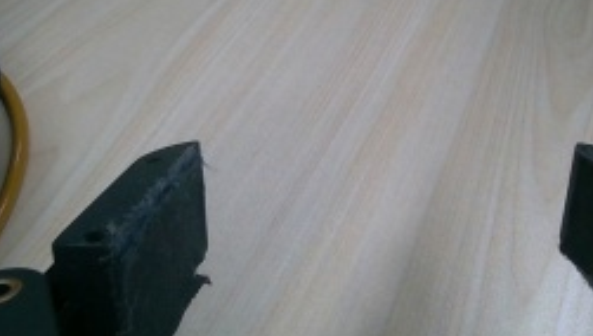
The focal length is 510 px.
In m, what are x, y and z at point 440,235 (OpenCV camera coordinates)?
(0.049, 0.023, 0.170)

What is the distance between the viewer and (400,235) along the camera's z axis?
170mm

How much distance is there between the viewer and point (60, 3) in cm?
23.9

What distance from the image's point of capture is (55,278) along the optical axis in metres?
0.069

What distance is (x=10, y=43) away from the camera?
22.4 cm

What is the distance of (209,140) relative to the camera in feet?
0.635

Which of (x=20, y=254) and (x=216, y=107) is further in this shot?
(x=216, y=107)

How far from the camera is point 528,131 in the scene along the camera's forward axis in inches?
7.64

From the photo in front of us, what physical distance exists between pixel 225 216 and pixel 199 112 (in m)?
0.047

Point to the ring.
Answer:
(5,178)

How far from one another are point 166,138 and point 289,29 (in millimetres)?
75

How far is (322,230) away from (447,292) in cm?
4.5

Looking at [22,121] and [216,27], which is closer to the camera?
[22,121]

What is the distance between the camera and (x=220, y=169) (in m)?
0.187

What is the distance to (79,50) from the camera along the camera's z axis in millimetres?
221

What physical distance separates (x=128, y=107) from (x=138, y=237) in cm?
14.2

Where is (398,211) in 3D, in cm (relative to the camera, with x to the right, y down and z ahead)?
(3.5, 1.5, 17.5)

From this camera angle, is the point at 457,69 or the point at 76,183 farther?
the point at 457,69
